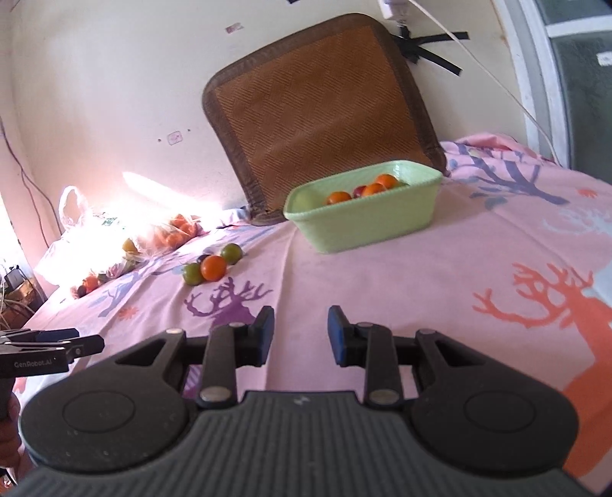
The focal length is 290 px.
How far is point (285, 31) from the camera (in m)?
0.428
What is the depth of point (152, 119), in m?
0.521
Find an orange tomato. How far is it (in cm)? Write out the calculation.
Location: (213, 268)
Endpoints: (213, 255), (213, 281)
Apparent size = 281 − 255 = 26 px
Physical size ≈ 3.1 cm
Depth = focal length × physical size / apparent size = 290 × 3.1 / 26 = 34.6 cm
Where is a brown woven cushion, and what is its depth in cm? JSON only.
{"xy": [326, 101], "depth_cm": 46.9}
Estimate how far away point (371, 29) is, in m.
0.396
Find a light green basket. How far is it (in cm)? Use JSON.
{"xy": [394, 213], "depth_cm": 26.7}
